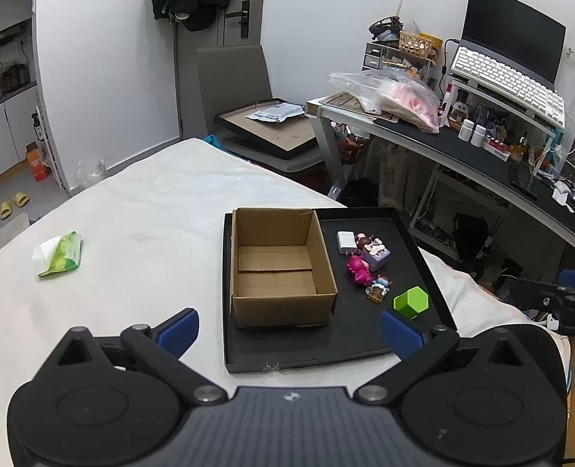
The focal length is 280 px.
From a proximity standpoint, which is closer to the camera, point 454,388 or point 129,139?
point 454,388

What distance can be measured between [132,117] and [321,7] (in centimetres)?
126.6

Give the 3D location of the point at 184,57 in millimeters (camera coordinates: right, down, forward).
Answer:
(-651, -1114, 1433)

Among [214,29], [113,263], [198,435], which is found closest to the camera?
[198,435]

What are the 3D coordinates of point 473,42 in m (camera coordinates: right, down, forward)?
(0.560, -0.591, 0.565)

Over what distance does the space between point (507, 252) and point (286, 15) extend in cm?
129.2

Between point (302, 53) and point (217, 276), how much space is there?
1.002 meters

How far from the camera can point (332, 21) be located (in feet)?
2.807

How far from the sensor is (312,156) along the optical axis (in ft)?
3.091

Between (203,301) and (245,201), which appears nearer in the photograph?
(203,301)

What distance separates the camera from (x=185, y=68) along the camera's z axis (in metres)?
1.471

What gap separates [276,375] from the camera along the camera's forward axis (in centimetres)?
37.6

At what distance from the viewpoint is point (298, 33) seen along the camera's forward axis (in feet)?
3.173

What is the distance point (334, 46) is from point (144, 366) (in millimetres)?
1171

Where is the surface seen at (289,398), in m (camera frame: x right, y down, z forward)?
(0.000, 0.037, 0.056)

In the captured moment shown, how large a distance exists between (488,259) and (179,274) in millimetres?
943

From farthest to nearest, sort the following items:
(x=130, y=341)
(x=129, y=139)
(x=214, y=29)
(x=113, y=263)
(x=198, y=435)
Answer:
(x=129, y=139)
(x=214, y=29)
(x=113, y=263)
(x=130, y=341)
(x=198, y=435)

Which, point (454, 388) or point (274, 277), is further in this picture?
point (274, 277)

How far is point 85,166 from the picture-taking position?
1332 mm

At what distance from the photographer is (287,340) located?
1.378 ft

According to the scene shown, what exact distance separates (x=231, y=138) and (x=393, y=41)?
0.683 m

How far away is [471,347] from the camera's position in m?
0.075

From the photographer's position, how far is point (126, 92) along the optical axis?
1.334 m
